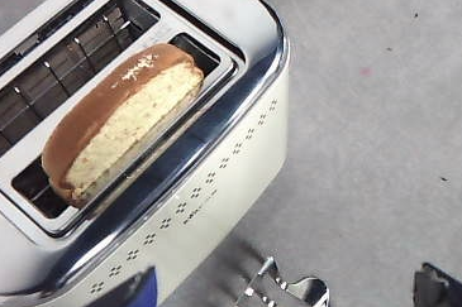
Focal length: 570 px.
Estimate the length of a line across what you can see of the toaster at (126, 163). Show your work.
Physical size ≈ 21.1 cm
Endpoints: (0, 37), (212, 248)
Size in the image = √((212 − 0)² + (248 − 37)²) = 299 px
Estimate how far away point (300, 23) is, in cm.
59.9
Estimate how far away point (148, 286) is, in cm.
12.2
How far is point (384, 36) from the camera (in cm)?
59.2
